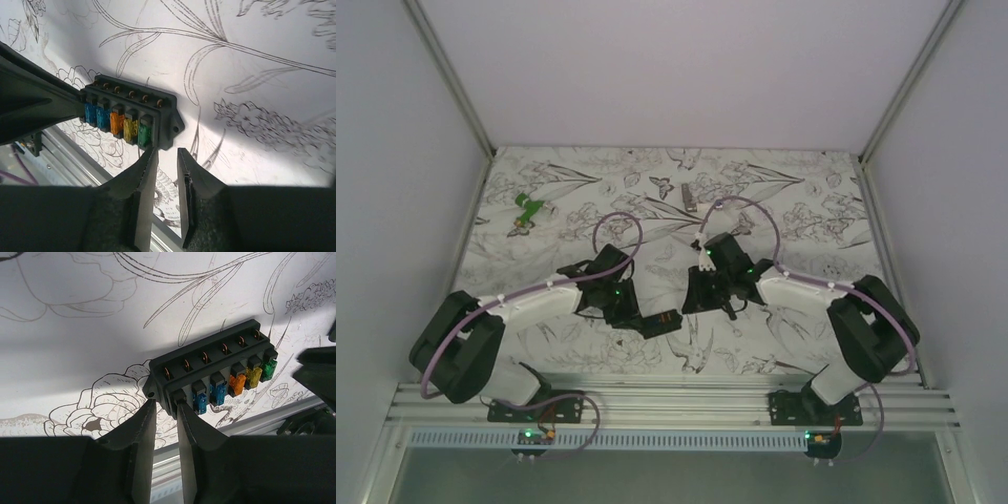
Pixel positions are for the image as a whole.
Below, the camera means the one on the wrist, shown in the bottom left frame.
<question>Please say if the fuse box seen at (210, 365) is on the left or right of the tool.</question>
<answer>right</answer>
